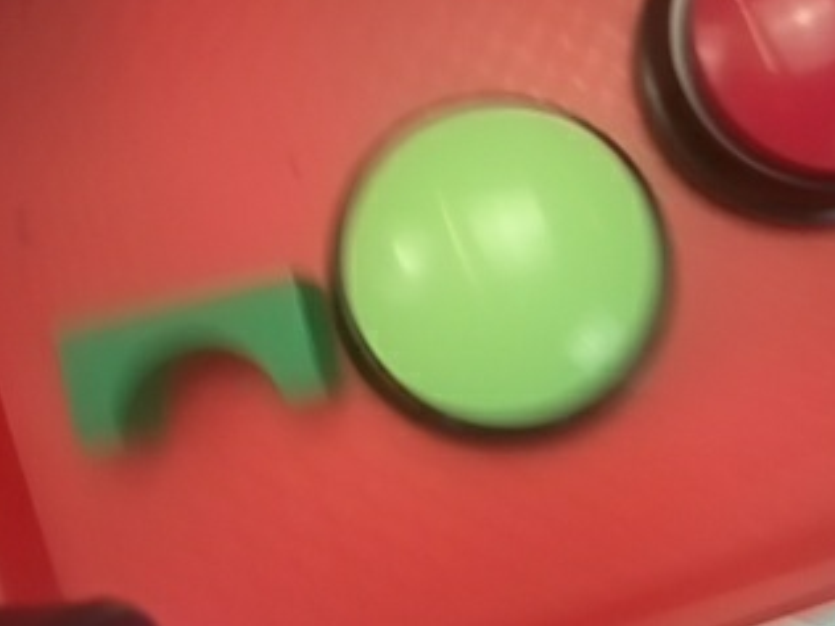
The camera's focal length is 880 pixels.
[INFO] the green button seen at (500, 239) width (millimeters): 74
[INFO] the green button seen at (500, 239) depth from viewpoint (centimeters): 19.8
